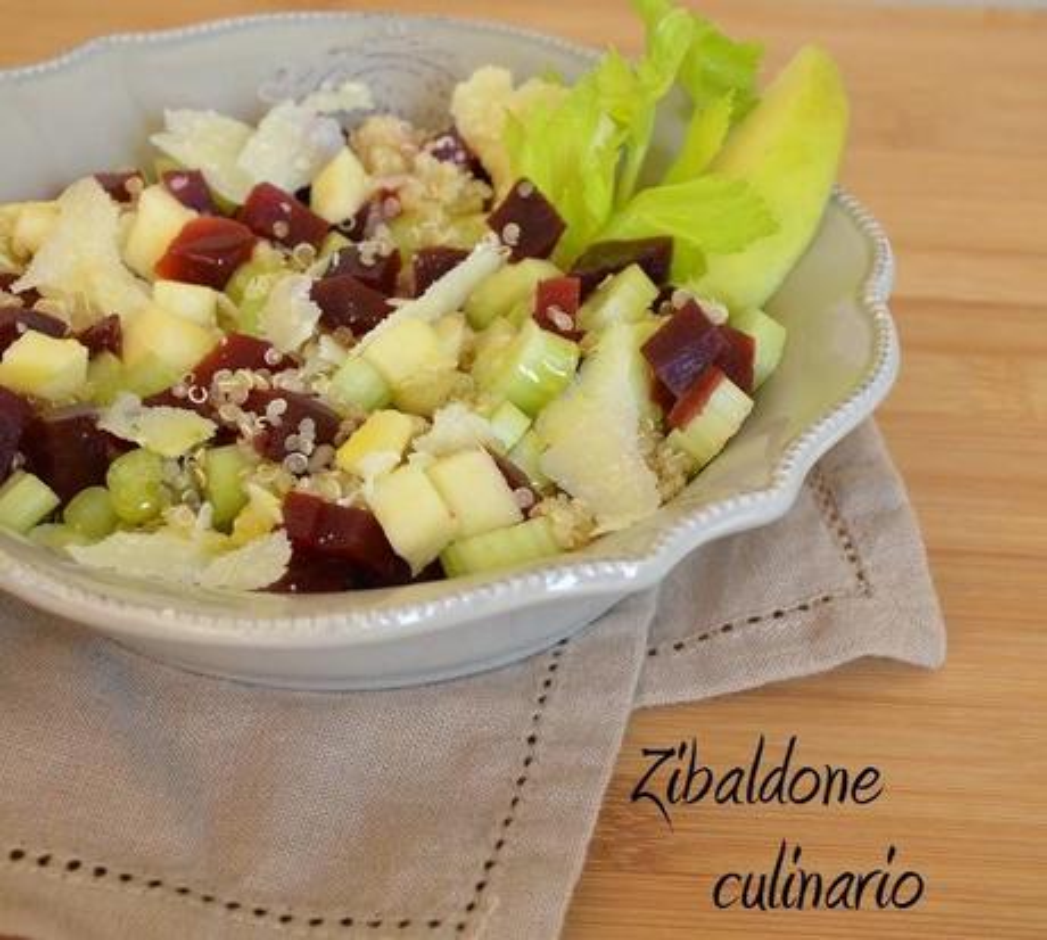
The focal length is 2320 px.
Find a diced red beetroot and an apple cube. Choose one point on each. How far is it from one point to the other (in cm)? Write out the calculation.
Diced red beetroot: pixel (344, 538), depth ≈ 38.5 cm
Apple cube: pixel (413, 515), depth ≈ 38.8 cm
Gap across the image ≈ 1.2 cm
Depth gap = 38.8 − 38.5 = 0.3 cm
Distance = √(gap across the image² + depth gap²) = √(1.2² + 0.3²) = 1.2 cm
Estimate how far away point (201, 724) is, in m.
0.394
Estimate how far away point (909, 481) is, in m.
0.453
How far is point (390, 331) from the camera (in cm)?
42.5
